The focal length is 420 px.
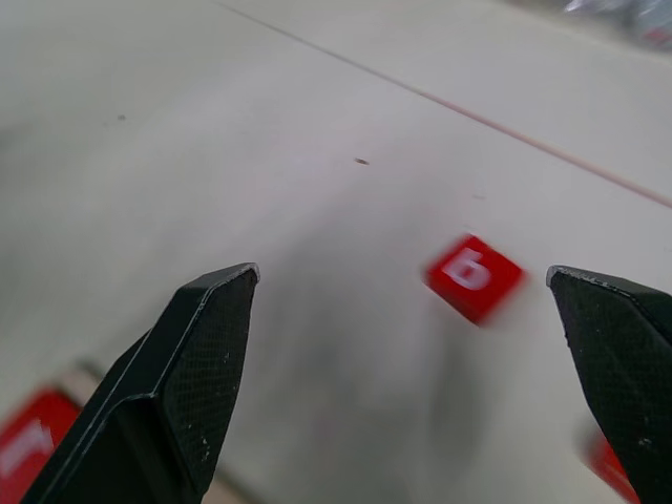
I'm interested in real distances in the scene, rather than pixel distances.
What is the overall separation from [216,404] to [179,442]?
14mm

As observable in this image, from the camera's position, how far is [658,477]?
67mm

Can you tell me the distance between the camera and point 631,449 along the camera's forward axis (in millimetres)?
73

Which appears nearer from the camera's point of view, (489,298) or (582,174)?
(489,298)

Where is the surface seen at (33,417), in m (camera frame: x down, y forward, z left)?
(0.057, 0.139, 0.102)

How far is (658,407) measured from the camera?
66 millimetres

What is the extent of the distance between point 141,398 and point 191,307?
1.9cm

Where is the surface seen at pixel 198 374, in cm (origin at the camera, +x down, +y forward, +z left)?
(2.1, 6.9, 2.2)

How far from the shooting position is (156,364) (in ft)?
0.20

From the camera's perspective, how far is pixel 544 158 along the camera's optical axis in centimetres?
22.9

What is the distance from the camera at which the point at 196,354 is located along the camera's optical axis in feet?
0.23

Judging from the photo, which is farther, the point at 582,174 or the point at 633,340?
the point at 582,174

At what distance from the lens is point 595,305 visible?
0.08m

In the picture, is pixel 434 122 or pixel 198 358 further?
pixel 434 122

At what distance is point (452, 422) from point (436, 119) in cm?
17.4

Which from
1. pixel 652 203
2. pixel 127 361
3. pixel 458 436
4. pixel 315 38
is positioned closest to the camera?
pixel 127 361

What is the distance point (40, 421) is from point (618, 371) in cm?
16.8

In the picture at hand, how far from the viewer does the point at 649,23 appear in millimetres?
292

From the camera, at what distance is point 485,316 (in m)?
0.16

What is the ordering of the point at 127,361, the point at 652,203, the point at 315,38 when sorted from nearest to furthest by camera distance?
the point at 127,361 → the point at 652,203 → the point at 315,38

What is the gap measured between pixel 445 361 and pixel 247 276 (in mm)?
99

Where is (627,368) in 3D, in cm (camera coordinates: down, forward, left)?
(2.1, 7.3, -5.3)

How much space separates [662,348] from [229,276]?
0.258 ft
